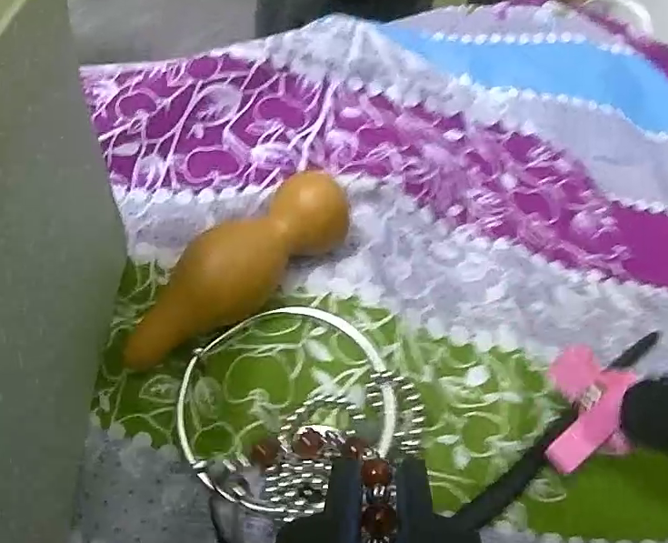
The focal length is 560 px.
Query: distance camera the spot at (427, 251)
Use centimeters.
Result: ~20.4 centimeters.
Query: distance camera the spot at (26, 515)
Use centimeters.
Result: ~10.4 centimeters.
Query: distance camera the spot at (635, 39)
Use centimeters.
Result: ~33.3 centimeters.
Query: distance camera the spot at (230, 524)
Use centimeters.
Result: ~13.5 centimeters.
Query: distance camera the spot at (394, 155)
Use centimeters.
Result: ~21.9 centimeters.
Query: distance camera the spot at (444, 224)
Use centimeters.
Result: ~21.3 centimeters.
